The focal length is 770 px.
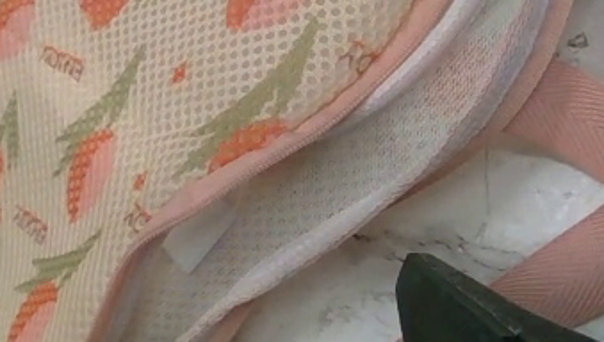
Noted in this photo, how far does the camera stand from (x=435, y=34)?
7.39 inches

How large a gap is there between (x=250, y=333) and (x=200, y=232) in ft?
0.122

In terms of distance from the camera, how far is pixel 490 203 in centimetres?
20.5

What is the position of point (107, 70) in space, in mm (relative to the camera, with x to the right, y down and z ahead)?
(-58, -30, 224)

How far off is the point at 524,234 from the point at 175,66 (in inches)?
3.95

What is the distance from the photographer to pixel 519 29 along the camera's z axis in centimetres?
18.4

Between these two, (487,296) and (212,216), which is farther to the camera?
(212,216)

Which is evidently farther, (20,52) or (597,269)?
(20,52)

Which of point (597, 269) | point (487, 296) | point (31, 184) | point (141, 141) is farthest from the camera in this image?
point (31, 184)

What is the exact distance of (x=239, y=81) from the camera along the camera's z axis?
19.8 centimetres

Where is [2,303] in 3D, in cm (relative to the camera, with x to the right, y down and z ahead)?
(-9.9, 4.4, 24.4)

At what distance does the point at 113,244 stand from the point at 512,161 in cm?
10.5

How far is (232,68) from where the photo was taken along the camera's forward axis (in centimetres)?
20.0

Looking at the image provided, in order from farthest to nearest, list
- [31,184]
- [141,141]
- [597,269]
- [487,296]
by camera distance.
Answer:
[31,184], [141,141], [597,269], [487,296]

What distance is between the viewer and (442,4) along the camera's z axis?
0.625 feet

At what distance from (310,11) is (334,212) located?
51 millimetres

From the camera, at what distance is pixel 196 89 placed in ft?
0.669

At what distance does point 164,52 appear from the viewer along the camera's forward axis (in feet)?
0.701

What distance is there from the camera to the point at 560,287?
19.3cm

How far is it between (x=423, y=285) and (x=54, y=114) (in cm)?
14.4

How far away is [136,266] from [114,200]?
0.022 m

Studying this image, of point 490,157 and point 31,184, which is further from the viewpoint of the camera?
point 31,184

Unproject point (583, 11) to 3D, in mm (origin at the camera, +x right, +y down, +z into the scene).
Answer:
(69, -40, 203)
